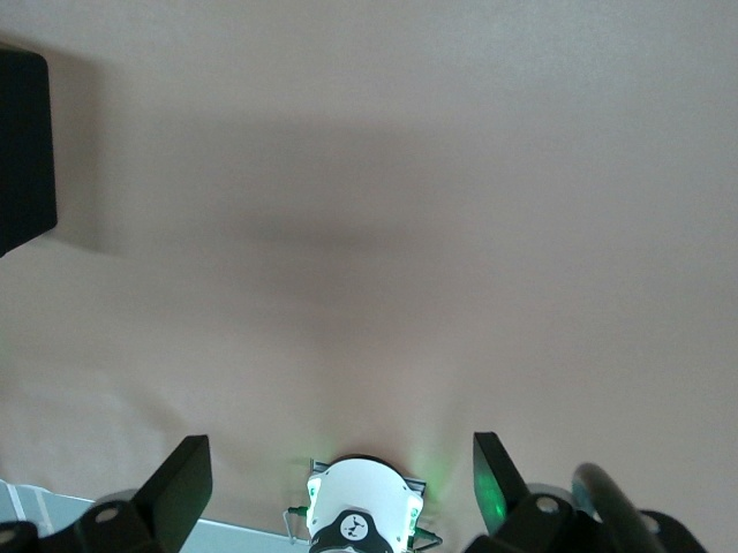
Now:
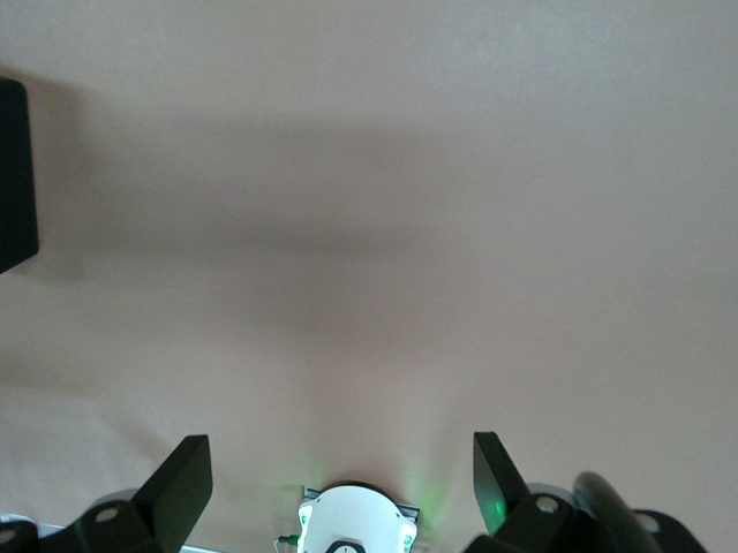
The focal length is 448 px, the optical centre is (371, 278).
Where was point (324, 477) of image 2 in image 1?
[333, 451]
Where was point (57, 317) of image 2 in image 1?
[73, 290]
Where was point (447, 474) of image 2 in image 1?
[454, 449]
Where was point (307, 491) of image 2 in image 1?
[316, 464]
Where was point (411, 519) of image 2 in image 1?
[417, 492]
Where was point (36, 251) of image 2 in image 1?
[54, 225]
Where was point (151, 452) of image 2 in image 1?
[164, 425]
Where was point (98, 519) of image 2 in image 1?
on the gripper
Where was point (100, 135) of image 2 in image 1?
[119, 109]
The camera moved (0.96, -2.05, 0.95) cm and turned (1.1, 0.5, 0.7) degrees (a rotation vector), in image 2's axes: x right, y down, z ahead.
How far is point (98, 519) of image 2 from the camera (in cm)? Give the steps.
Same point in image 1: it moves with the camera, so can't triangulate
Depth by eye: about 10.1 cm
